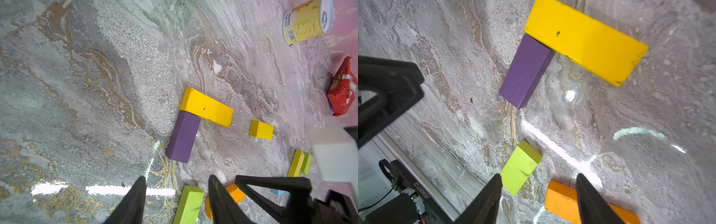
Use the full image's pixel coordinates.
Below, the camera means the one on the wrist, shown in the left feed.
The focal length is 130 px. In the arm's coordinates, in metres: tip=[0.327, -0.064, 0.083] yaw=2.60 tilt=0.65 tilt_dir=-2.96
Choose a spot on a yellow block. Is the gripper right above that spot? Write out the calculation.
Yellow block: pixel (207, 106)
Going straight down, the gripper lands at: (149, 150)
Error right in the picture: about 0.080 m
Error up in the picture: about 0.049 m
Picture right, in the arm's axes = (cos(yaw), sin(yaw)) = (cos(2.60), sin(2.60)) = (-0.857, 0.516)
Picture up, in the arm's axes = (-sin(yaw), cos(yaw)) = (-0.516, -0.857)
Move = error right * picture right + error up * picture up = 0.080 * (-0.857, 0.516) + 0.049 * (-0.516, -0.857) = (-0.094, -0.001) m
Goal = tip + move = (0.327, -0.064) + (-0.094, -0.001) = (0.233, -0.065) m
Length of the move = sqrt((-0.094)^2 + (-0.001)^2) = 0.094 m
Lined up (within 0.02 m)? 0.094 >= 0.02, so no
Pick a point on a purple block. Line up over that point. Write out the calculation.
Purple block: pixel (182, 136)
Going straight down, the gripper lands at: (149, 150)
Error right in the picture: about 0.039 m
Error up in the picture: about 0.015 m
Picture right, in the arm's axes = (cos(yaw), sin(yaw)) = (cos(2.60), sin(2.60)) = (-0.857, 0.516)
Picture up, in the arm's axes = (-sin(yaw), cos(yaw)) = (-0.516, -0.857)
Move = error right * picture right + error up * picture up = 0.039 * (-0.857, 0.516) + 0.015 * (-0.516, -0.857) = (-0.041, 0.007) m
Goal = tip + move = (0.327, -0.064) + (-0.041, 0.007) = (0.286, -0.057) m
Length of the move = sqrt((-0.041)^2 + 0.007^2) = 0.042 m
Lined up to begin with (within 0.02 m)? 0.042 >= 0.02, so no
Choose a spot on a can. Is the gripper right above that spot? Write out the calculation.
Can: pixel (306, 21)
Going straight down, the gripper lands at: (149, 150)
Error right in the picture: about 0.323 m
Error up in the picture: about 0.213 m
Picture right, in the arm's axes = (cos(yaw), sin(yaw)) = (cos(2.60), sin(2.60)) = (-0.857, 0.516)
Picture up, in the arm's axes = (-sin(yaw), cos(yaw)) = (-0.516, -0.857)
Move = error right * picture right + error up * picture up = 0.323 * (-0.857, 0.516) + 0.213 * (-0.516, -0.857) = (-0.387, -0.016) m
Goal = tip + move = (0.327, -0.064) + (-0.387, -0.016) = (-0.060, -0.080) m
Length of the move = sqrt((-0.387)^2 + (-0.016)^2) = 0.387 m
Lined up (within 0.02 m)? 0.387 >= 0.02, so no
